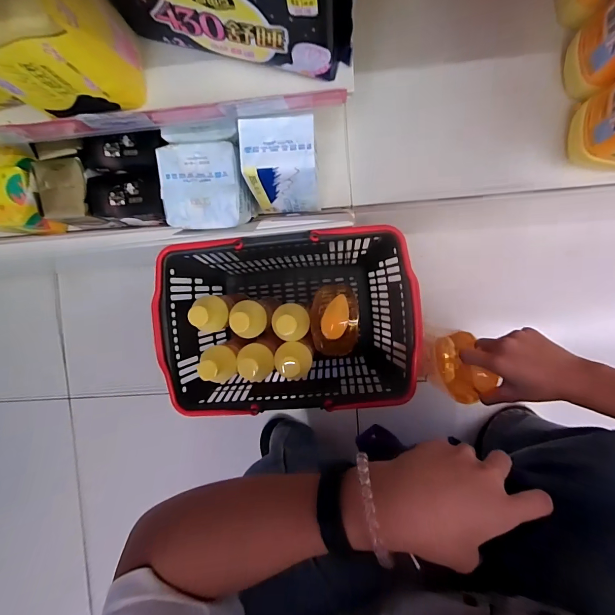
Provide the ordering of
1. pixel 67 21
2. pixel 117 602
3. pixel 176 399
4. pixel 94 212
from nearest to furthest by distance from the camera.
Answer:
pixel 67 21 < pixel 117 602 < pixel 94 212 < pixel 176 399

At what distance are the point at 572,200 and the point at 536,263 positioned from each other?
15.3 centimetres

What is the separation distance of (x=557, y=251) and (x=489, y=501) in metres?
0.763

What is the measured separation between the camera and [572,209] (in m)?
0.751

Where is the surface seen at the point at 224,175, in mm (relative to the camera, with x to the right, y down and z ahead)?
(-83, -132, 350)

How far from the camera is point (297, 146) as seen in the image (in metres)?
0.317

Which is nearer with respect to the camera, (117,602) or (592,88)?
(117,602)

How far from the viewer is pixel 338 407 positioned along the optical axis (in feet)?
1.632

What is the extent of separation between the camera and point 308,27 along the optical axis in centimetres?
23.5

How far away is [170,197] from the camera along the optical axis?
1.181 ft

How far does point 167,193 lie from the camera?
0.360m

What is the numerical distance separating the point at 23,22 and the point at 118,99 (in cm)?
8.5

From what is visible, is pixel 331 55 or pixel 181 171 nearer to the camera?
pixel 331 55

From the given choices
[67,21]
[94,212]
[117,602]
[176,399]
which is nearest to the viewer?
[67,21]

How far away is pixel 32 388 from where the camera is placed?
47.11 inches

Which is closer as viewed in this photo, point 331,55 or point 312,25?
point 312,25

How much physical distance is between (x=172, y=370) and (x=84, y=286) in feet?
1.417

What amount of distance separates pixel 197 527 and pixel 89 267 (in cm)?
71.9

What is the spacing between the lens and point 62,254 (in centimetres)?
73.6

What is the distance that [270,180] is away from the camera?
13.44 inches

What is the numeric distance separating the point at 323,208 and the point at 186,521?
0.346m

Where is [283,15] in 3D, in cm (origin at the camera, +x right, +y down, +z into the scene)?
(-1.5, -19.0, 22.8)

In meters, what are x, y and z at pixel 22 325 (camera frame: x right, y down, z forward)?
(-0.917, 0.056, 1.131)
